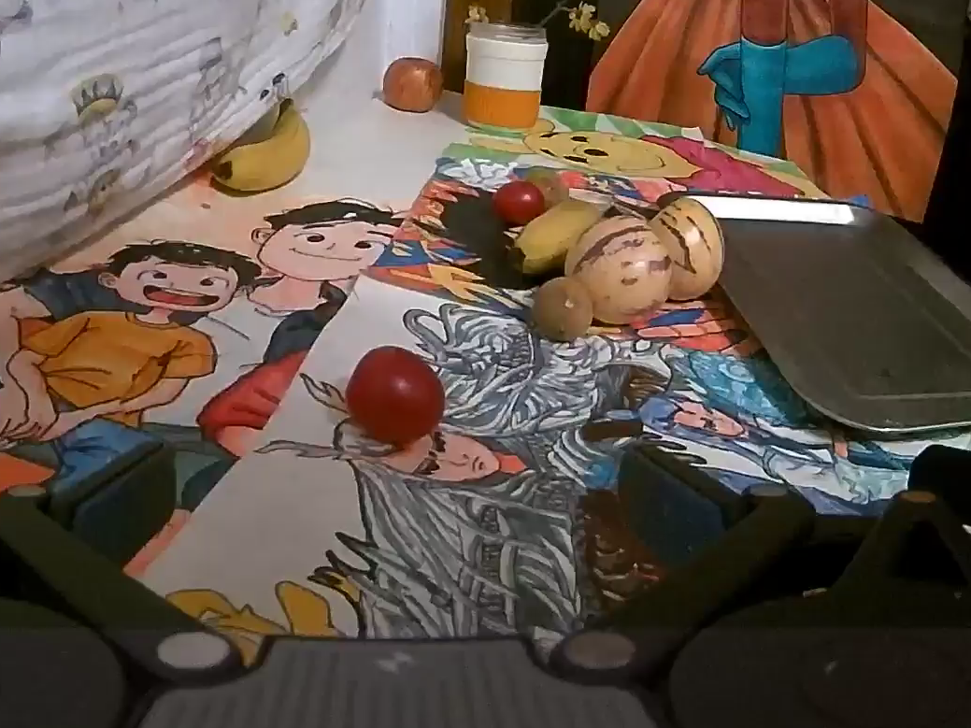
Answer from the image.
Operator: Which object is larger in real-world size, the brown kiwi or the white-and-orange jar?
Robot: the white-and-orange jar
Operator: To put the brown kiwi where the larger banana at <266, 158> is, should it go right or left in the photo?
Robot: left
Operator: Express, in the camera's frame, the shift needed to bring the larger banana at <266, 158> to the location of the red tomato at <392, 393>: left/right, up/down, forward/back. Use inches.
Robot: 3.3 in to the right, then 4.6 in down, then 9.0 in back
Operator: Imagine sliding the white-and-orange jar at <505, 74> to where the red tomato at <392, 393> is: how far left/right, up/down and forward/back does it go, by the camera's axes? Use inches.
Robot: 4.3 in to the left, then 9.4 in down, then 17.3 in back
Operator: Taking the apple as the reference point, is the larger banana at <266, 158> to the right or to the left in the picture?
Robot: left
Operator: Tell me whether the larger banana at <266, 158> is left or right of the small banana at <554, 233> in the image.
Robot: left
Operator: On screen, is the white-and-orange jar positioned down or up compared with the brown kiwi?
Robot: up
